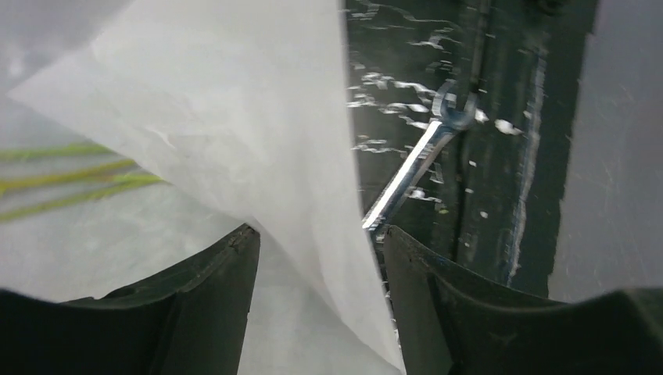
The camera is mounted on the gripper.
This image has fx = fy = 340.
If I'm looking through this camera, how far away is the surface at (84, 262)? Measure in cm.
24.7 centimeters.
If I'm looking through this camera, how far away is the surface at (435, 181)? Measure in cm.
31.9 centimeters.
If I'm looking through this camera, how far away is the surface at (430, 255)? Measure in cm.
10.8 centimeters.
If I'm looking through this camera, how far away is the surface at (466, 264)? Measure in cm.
33.4 centimeters.
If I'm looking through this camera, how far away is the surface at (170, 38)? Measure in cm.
25.5 centimeters.
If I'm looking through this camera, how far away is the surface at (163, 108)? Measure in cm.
25.5 centimeters.
